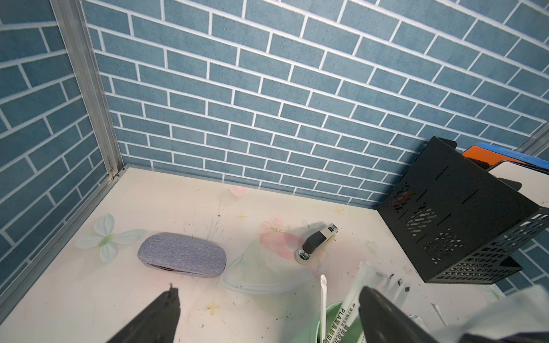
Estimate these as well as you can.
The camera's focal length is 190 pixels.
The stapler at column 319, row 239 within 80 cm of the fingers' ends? Yes.
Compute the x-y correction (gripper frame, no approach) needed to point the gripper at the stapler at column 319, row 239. Right by 12.1 cm and down by 22.6 cm.
